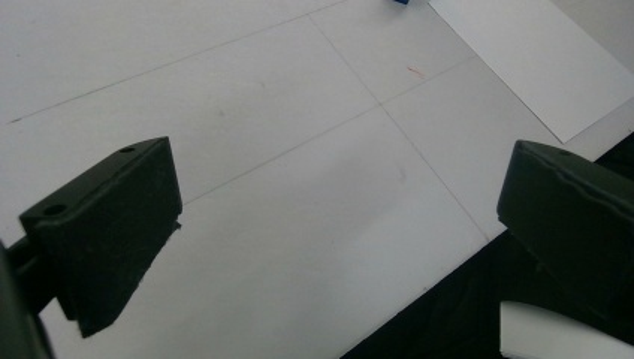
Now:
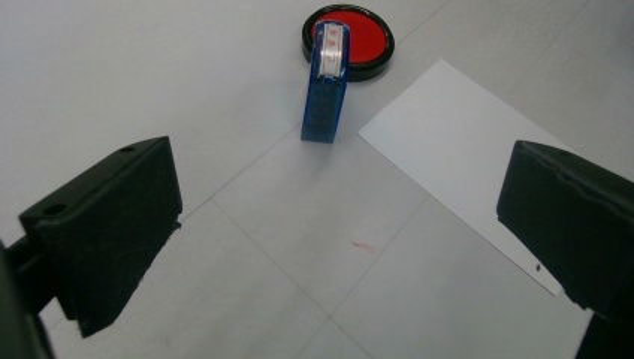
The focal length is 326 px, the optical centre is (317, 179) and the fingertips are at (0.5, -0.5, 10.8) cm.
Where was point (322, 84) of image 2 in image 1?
out of view
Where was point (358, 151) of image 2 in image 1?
[425, 14]
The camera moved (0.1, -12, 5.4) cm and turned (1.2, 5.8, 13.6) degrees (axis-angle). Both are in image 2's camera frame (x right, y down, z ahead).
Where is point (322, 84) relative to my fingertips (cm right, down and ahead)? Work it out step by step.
Same point in image 1: out of view, so can't triangulate
Estimated depth ≈ 16.6 cm
Right of the camera = (x - centre x) · depth / focal length = (322 - 317) · 16.6 / 326 = 0.3 cm
Down from the camera = (y - centre y) · depth / focal length = (84 - 179) · 16.6 / 326 = -4.8 cm
From the fingertips = (right, down, depth) - fingertips = (0.3, -4.8, 16.6) - (0.5, -0.5, 10.8) = (-0.2, -4.3, 5.8) cm
Between the fingers? no
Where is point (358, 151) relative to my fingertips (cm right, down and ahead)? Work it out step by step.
Same point in image 1: (425, 14)
Lens distortion: small
Without the rotation = (425, 14) rotated by (-1.2, -5.8, -13.6) degrees = (350, 10)
Shift in y = 10 - 151 = -141 px
Pixels from centre = 10 - 179 = -169 px
Depth = (focal length · move down - pixels from centre · move ahead) / shift = (326 · (-12) - (-169) · 5.4) / (-141) = (-3912 - (-912.6)) / (-141) = -2999.4 / (-141) = 21.3 cm
Right of the camera = (x - centre x) · depth / focal length = (358 - 317) · 21.3 / 326 = 2.7 cm
Down from the camera = (y - centre y) · depth / focal length = (151 - 179) · 21.3 / 326 = -1.8 cm
From the fingertips = (right, down, depth) - fingertips = (2.7, -1.8, 21.3) - (0.5, -0.5, 10.8) = (2.2, -1.3, 10.5) cm
Between the fingers? no
